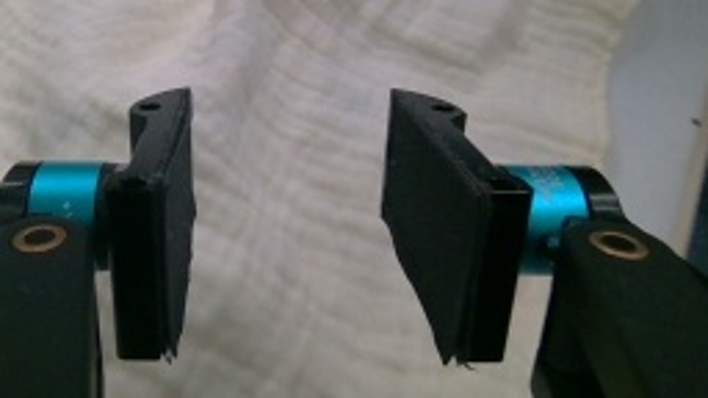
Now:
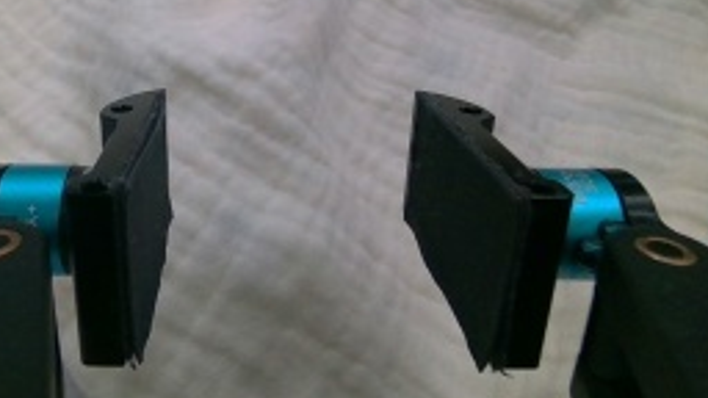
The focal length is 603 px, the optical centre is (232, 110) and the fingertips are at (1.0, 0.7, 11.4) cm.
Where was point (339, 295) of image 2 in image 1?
[253, 319]
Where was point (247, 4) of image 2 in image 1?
[180, 48]
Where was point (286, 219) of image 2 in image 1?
[206, 252]
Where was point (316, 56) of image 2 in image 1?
[238, 100]
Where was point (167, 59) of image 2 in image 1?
[99, 106]
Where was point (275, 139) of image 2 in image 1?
[198, 178]
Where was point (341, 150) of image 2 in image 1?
[261, 185]
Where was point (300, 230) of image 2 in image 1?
[218, 262]
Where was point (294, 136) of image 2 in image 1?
[215, 176]
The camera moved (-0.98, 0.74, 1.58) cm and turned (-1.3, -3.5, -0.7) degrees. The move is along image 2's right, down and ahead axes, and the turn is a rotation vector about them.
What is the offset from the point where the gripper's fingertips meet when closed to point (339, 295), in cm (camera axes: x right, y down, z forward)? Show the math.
Match in image 1: (253, 319)
Lens distortion: small
Corrected for the turn = (253, 319) rotated by (1.3, 3.5, 0.7) degrees = (287, 305)
Shift in x = 287 - 339 = -52 px
Pixels from centre = 287 - 232 = 55 px
Depth = (focal length * move right - pixels from centre * move ahead) / shift = (603 * (-0.98) - 55 * 1.58) / (-52) = (-590.94 - 86.9) / (-52) = -677.84 / (-52) = 13.0 cm
Right of the camera = (x - centre x) * depth / focal length = (339 - 232) * 13.0 / 603 = 2.3 cm
Down from the camera = (y - centre y) * depth / focal length = (295 - 110) * 13.0 / 603 = 4.0 cm
Offset = (right, down, depth) - fingertips = (2.3, 4.0, 13.0) - (1.0, 0.7, 11.4) = (1.3, 3.3, 1.6) cm
Between the fingers? no
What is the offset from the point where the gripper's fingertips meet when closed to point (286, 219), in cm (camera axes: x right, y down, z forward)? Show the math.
Match in image 1: (206, 252)
Lens distortion: small
Corrected for the turn = (206, 252) rotated by (1.3, 3.5, 0.7) degrees = (241, 237)
Shift in x = 241 - 286 = -45 px
Pixels from centre = 241 - 232 = 9 px
Depth = (focal length * move right - pixels from centre * move ahead) / shift = (603 * (-0.98) - 9 * 1.58) / (-45) = (-590.94 - 14.22) / (-45) = -605.16 / (-45) = 13.4 cm
Right of the camera = (x - centre x) * depth / focal length = (286 - 232) * 13.4 / 603 = 1.2 cm
Down from the camera = (y - centre y) * depth / focal length = (219 - 110) * 13.4 / 603 = 2.4 cm
Offset = (right, down, depth) - fingertips = (1.2, 2.4, 13.4) - (1.0, 0.7, 11.4) = (0.2, 1.7, 2.0) cm
Between the fingers? no
